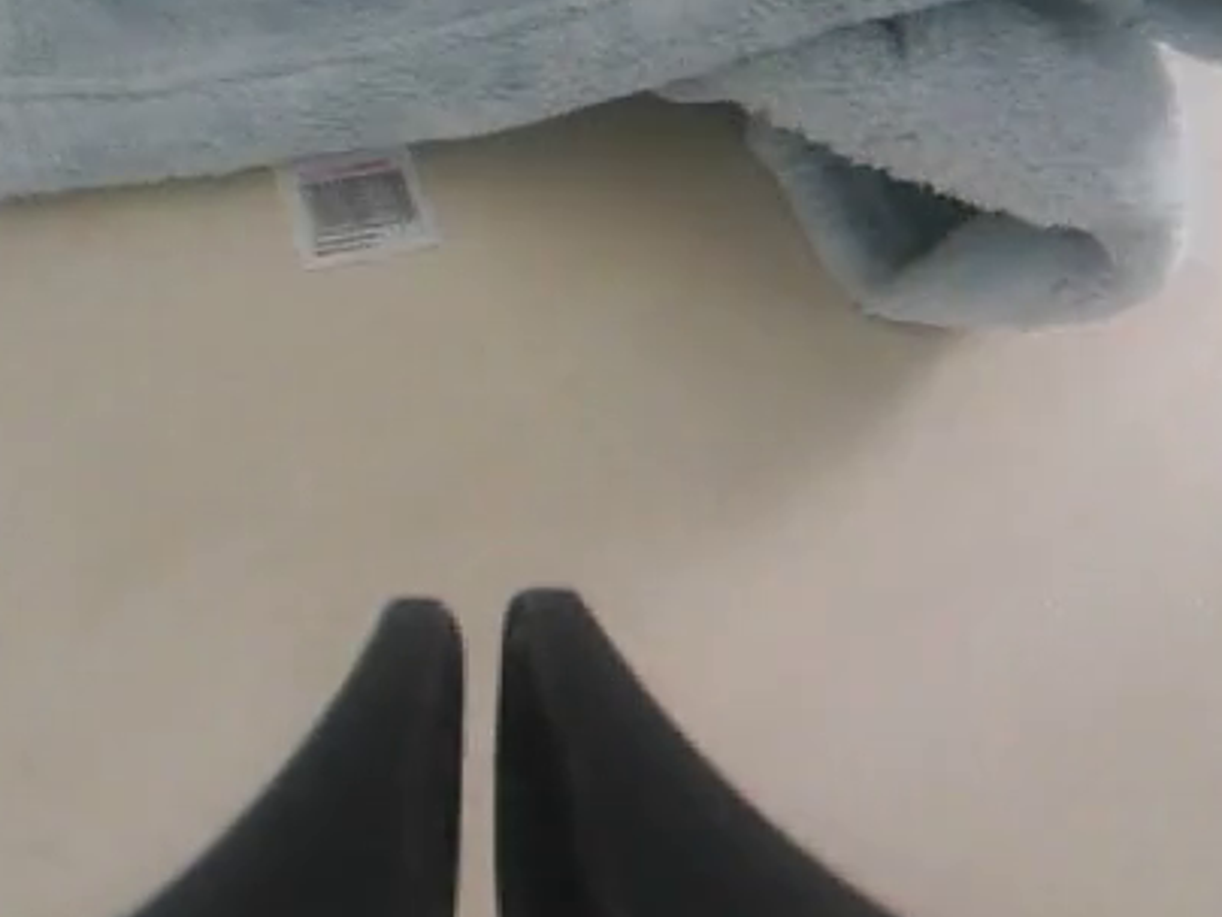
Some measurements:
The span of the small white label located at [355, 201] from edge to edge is 2.7 cm.
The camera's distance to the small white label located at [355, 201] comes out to 30.6 cm.
